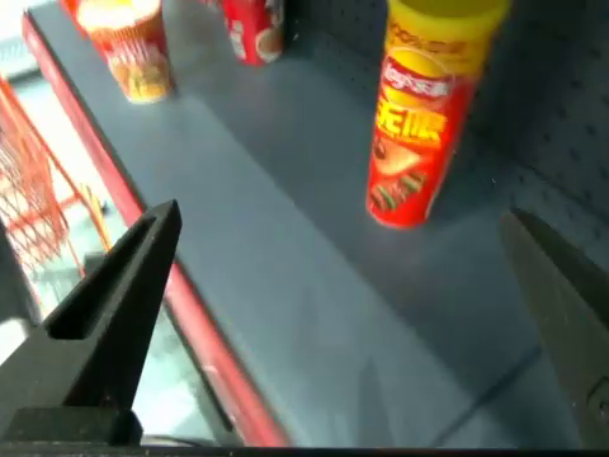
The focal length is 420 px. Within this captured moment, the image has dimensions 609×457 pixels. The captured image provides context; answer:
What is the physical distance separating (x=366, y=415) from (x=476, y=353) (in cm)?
10.5

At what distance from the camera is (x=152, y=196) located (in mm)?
457

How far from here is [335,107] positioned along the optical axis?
1.767 ft

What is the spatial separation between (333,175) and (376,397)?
0.778ft

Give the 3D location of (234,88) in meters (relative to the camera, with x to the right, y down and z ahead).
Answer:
(-0.095, -0.191, 0.572)

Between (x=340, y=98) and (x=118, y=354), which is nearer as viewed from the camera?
(x=118, y=354)

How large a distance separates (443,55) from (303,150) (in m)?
0.250

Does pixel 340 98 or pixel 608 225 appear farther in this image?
pixel 340 98

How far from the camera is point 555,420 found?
31.0 cm

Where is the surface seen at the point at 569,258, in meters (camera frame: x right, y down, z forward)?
(0.062, 0.007, 0.098)

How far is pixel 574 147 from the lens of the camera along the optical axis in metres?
0.320

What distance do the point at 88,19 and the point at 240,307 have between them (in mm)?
360

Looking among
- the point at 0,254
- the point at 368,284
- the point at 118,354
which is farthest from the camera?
the point at 0,254

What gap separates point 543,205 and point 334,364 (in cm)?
23.2

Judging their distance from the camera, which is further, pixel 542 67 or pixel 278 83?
pixel 278 83

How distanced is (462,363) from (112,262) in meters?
0.314

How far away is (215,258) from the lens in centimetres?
40.7

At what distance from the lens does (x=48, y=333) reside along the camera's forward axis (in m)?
0.080

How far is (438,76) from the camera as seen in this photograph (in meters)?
0.272

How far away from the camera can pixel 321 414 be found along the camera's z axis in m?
0.319

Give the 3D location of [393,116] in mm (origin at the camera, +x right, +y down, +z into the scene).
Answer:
(67, -84, 313)

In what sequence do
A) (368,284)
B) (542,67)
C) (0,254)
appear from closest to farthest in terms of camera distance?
1. (542,67)
2. (368,284)
3. (0,254)

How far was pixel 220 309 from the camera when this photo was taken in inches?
14.77
